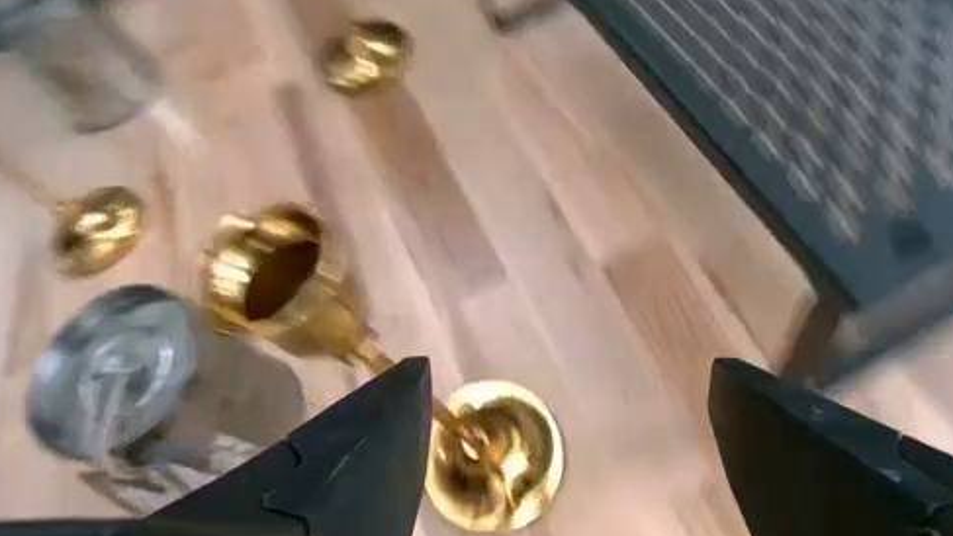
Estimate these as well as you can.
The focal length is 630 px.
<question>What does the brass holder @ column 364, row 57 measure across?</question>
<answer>about 66 mm</answer>
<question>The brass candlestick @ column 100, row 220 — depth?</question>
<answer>about 410 mm</answer>
